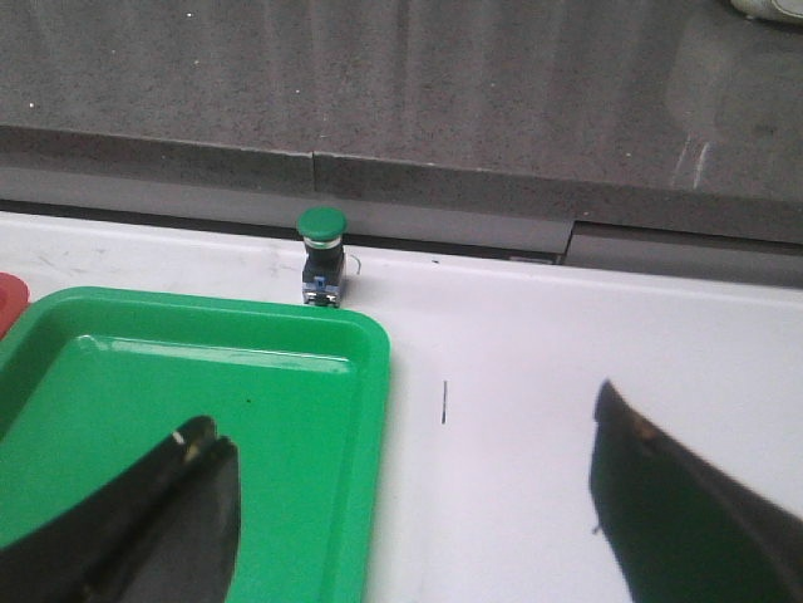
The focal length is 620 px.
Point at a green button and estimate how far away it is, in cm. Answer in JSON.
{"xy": [319, 222], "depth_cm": 47.0}
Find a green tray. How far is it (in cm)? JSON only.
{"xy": [107, 369], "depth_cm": 44.4}
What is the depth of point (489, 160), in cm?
51.2
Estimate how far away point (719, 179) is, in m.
0.51
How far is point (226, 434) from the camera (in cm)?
41.0
